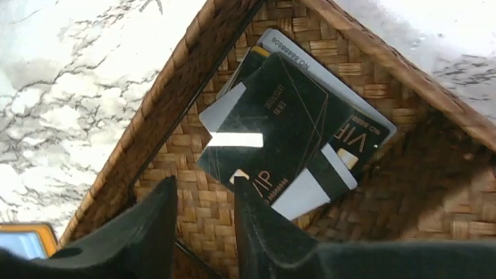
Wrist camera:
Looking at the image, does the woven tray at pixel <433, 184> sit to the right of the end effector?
Yes
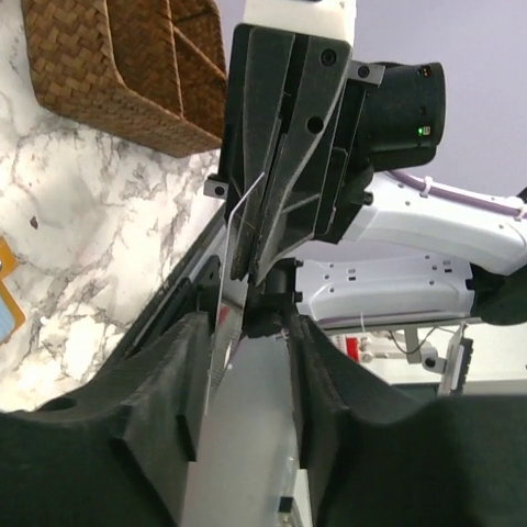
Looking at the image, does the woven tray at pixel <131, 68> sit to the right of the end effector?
No
